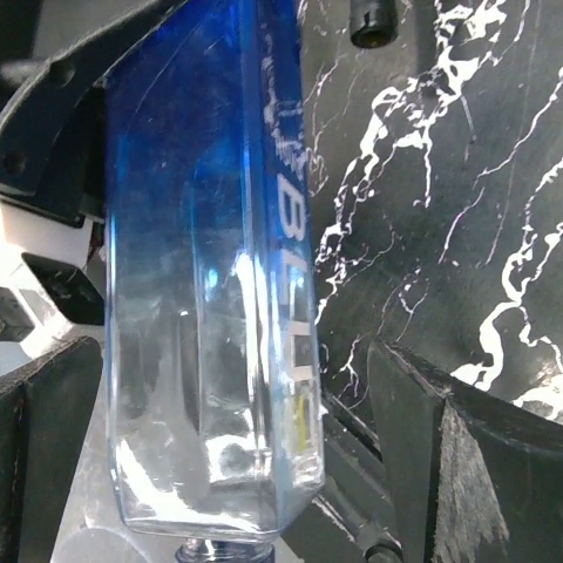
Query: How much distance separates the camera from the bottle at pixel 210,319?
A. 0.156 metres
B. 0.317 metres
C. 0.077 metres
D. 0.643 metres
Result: A. 0.156 metres
